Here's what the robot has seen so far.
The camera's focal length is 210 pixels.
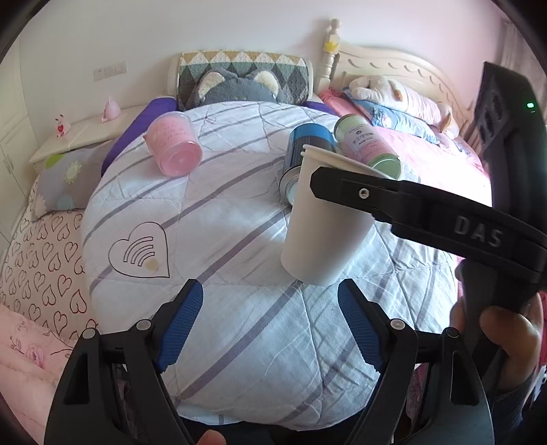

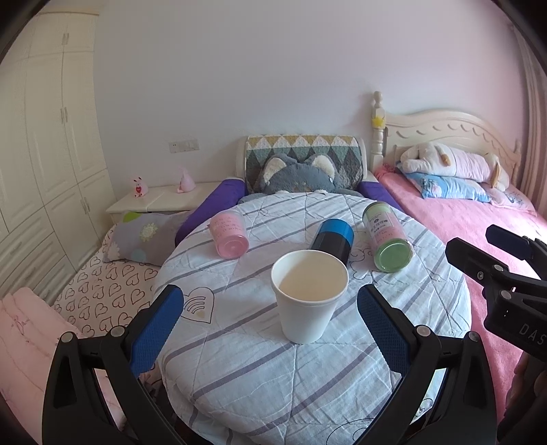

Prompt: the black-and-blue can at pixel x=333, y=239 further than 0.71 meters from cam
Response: No

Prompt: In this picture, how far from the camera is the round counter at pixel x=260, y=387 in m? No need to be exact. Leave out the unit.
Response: 0.17

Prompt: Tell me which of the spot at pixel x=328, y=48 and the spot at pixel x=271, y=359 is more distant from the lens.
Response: spot at pixel x=328, y=48

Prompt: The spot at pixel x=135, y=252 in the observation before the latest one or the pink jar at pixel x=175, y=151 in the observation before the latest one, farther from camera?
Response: pink jar at pixel x=175, y=151 in the observation before the latest one

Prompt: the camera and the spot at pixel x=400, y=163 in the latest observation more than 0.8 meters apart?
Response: Yes

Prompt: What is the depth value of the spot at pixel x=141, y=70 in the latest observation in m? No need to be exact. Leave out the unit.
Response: 1.06

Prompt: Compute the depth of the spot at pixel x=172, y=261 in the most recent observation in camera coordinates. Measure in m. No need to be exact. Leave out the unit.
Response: 0.35

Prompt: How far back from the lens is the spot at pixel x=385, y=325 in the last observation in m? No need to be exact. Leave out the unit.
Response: 0.07

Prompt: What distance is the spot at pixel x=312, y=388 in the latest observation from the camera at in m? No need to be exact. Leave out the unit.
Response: 0.16

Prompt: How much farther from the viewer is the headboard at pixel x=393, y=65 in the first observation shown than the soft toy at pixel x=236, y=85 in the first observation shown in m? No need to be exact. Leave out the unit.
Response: 0.14

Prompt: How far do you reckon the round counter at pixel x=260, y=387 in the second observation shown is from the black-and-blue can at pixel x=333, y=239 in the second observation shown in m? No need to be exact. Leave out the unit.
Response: 0.21

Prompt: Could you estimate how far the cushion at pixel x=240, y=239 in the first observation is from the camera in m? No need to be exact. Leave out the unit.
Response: 0.19

